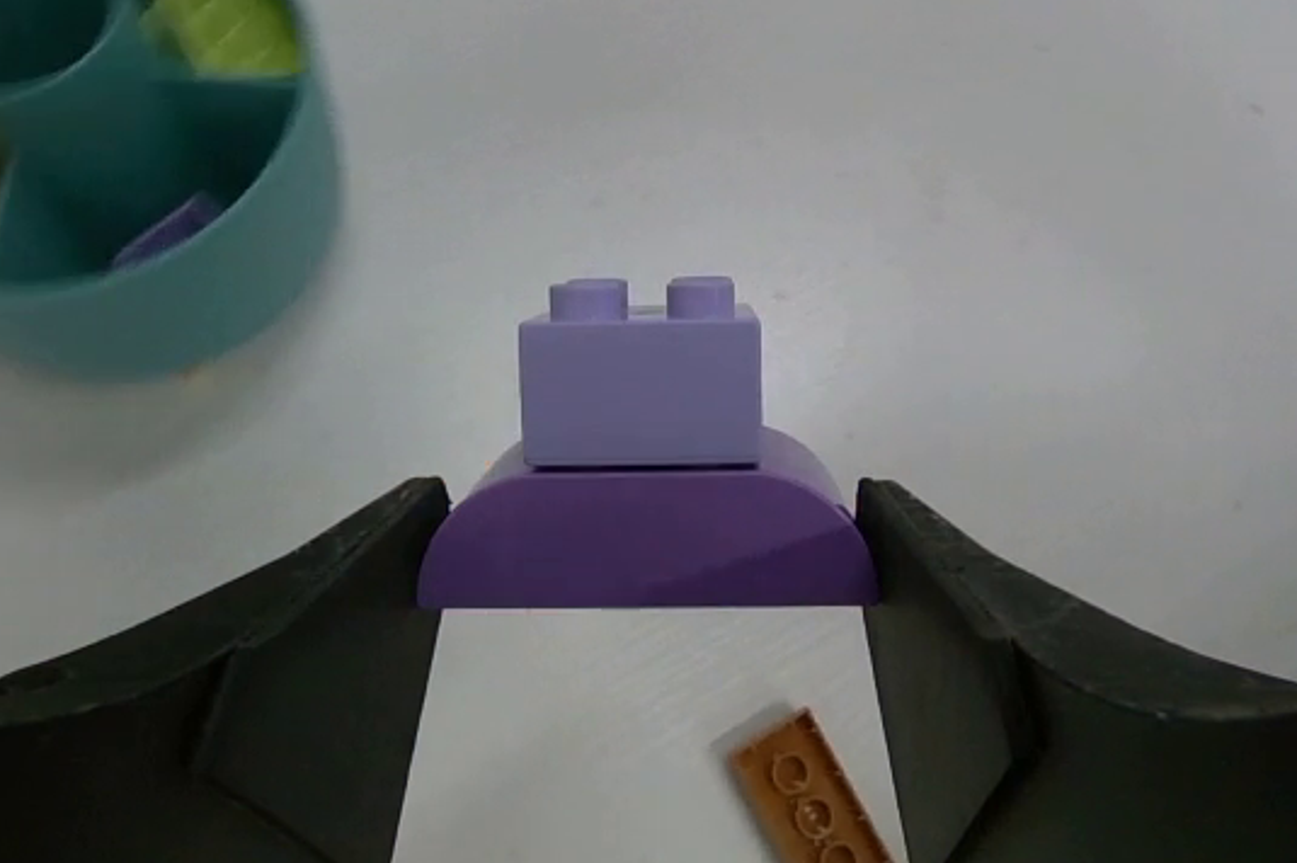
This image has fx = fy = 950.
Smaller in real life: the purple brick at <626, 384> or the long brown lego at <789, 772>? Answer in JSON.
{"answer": "purple brick"}

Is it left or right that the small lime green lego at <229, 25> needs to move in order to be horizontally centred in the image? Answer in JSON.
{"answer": "right"}

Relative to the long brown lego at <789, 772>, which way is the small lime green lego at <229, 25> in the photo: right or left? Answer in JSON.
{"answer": "left"}

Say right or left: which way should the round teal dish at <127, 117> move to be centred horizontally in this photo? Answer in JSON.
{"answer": "right"}

